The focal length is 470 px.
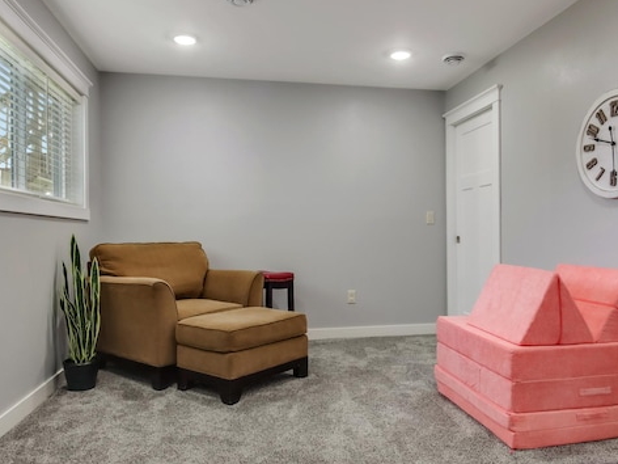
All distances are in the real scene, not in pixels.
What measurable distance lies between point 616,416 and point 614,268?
2.44 feet

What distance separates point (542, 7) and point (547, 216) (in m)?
1.21

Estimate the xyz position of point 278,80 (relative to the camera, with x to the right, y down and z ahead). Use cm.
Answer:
(-25, -127, 398)

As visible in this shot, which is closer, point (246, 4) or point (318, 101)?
point (246, 4)

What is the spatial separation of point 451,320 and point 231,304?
1.46 meters

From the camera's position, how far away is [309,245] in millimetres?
4019

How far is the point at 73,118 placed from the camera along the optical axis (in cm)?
338

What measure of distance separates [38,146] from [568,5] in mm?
3120

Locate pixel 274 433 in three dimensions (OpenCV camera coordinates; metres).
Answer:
(-0.15, 0.89, 2.07)

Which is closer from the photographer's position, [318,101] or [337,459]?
[337,459]

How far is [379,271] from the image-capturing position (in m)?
4.11

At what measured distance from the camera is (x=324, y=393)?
2573 millimetres

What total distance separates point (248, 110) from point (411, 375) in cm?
248

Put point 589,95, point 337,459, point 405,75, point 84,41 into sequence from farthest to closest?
point 405,75 > point 84,41 > point 589,95 > point 337,459

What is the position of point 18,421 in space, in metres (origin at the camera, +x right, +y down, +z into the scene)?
(-1.35, 0.89, 2.24)

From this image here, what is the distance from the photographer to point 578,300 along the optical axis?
2.21m

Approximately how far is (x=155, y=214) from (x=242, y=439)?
91.4 inches

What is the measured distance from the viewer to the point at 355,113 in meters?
4.09

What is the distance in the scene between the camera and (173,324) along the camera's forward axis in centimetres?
271

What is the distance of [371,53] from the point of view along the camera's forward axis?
3.34 metres

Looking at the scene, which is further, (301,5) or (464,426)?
(301,5)

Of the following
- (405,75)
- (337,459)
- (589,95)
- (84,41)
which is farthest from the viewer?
(405,75)

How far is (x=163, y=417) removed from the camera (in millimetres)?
2279
